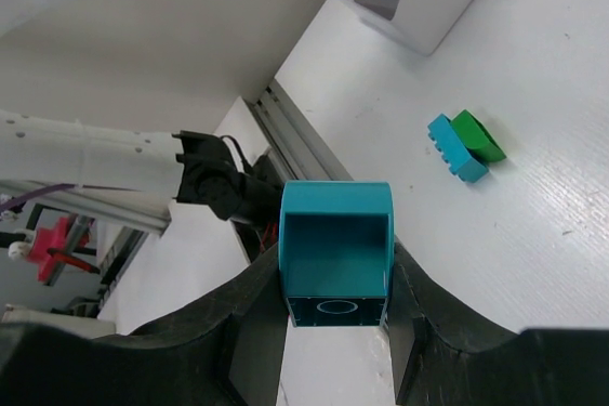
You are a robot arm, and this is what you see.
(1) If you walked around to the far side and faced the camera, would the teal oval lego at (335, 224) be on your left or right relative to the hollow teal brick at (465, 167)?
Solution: right
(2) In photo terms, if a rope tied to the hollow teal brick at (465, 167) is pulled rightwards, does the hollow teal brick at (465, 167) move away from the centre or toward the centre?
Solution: away from the centre
